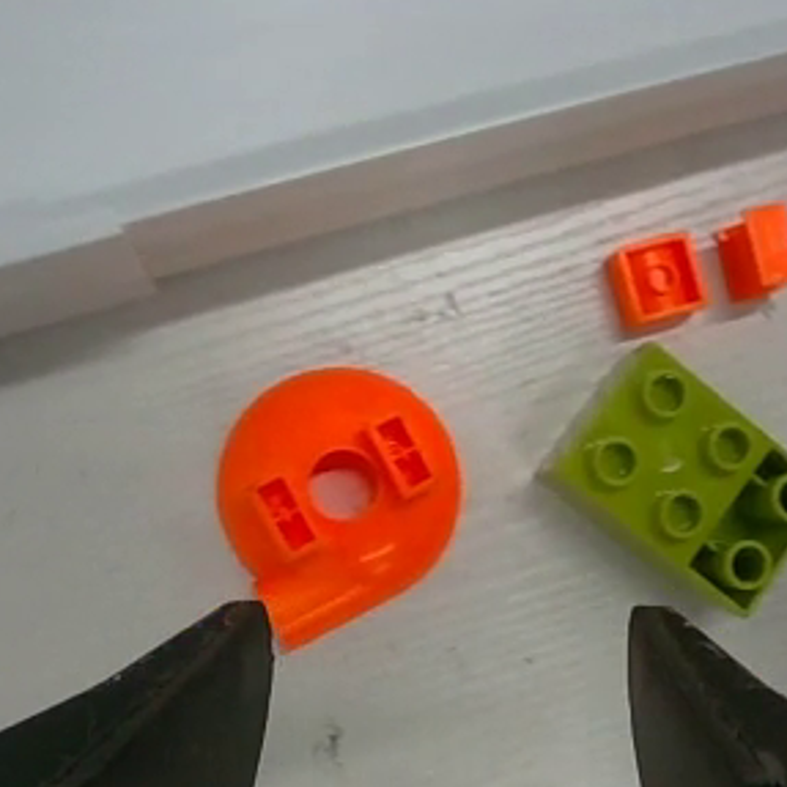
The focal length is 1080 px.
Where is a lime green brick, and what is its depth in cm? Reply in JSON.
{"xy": [659, 462], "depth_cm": 20.3}
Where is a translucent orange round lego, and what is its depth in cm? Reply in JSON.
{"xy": [349, 426], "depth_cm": 20.3}
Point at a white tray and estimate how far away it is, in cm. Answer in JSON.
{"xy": [69, 72], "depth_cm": 20.0}
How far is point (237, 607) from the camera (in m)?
0.14
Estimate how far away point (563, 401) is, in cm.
22.0
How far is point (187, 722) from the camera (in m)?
0.11
